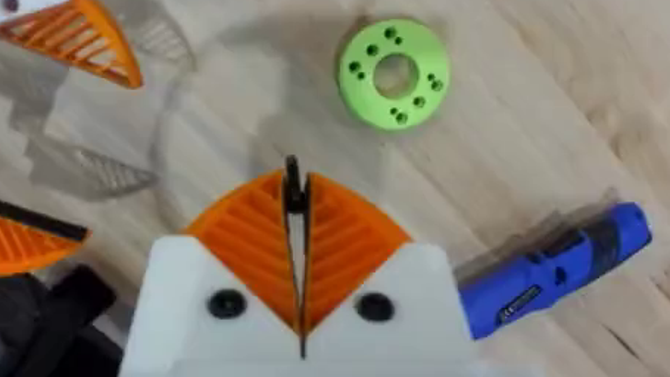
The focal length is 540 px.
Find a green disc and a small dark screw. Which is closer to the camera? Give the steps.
Green disc: pixel (393, 37), depth ≈ 42.7 cm
Small dark screw: pixel (227, 302), depth ≈ 14.0 cm
Comparison: 14.0 < 42.7
Closer: small dark screw
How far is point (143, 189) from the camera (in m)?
0.467
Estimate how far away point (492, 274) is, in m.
0.480
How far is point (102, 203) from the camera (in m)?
0.469
